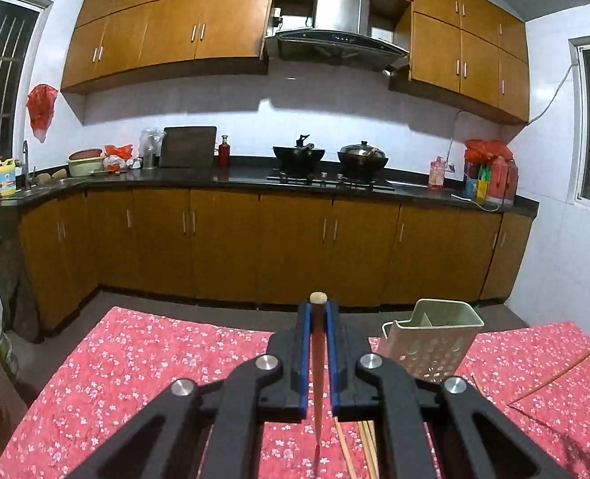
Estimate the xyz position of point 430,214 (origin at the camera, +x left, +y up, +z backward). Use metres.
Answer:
(-0.780, 0.150, -1.447)

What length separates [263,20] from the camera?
1.24 metres

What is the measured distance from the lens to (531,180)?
4.862ft

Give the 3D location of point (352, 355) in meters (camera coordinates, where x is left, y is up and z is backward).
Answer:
(-0.018, -0.039, -0.084)

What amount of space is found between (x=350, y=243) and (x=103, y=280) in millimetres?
1664

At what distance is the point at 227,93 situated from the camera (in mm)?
1732

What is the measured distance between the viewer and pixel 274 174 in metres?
1.65

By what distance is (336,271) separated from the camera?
155.3 cm

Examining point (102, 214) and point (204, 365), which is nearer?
point (204, 365)

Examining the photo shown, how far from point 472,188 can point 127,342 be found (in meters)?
2.23

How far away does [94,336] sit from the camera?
390 millimetres

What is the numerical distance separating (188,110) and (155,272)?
1.17m

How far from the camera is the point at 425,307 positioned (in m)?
0.35

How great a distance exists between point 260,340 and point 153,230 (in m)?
1.25

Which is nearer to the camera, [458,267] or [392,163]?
[458,267]

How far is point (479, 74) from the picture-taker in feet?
4.36

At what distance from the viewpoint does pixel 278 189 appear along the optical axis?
138.9 cm

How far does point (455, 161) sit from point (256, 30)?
5.870ft

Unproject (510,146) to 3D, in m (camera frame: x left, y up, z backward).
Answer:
(-1.800, 0.803, -1.687)

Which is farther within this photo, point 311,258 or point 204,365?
point 311,258

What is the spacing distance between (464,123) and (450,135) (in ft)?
0.63
